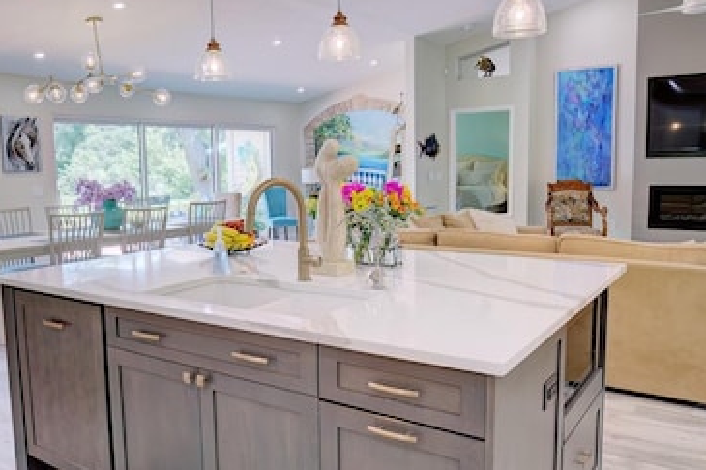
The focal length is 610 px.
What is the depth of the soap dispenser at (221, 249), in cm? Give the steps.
Opposite edges: (216, 225), (223, 274)
True span ≈ 23.3 cm
Span in pixels = √((223 - 216)² + (274 - 225)²) = 49 px
Distance = focal length · true span / span in pixels = 610 · 23.3 / 49 = 290.1 cm
